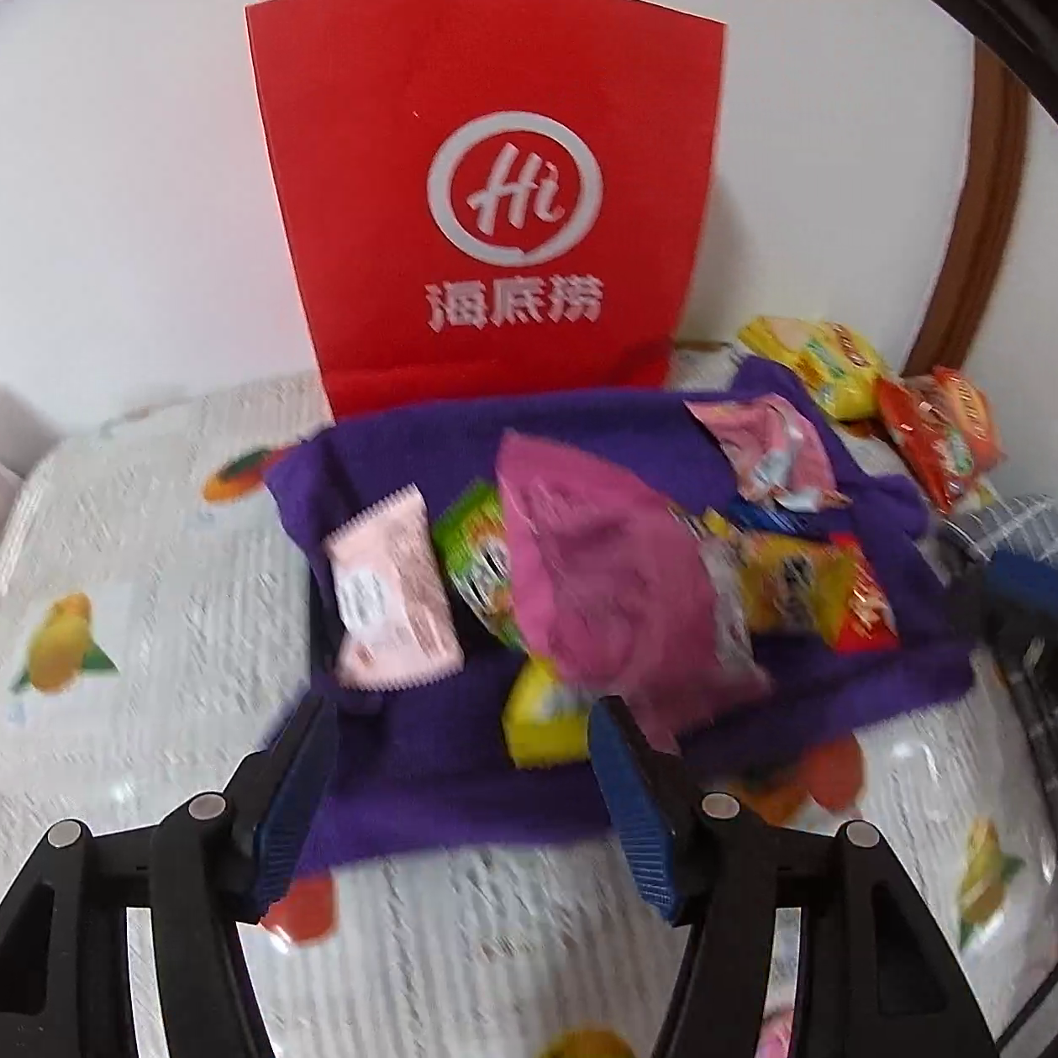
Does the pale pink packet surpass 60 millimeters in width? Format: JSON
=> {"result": false}
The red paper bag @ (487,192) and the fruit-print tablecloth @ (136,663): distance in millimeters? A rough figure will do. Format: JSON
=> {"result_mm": 292}
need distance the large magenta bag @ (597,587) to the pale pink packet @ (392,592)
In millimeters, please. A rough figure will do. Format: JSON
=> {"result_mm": 81}
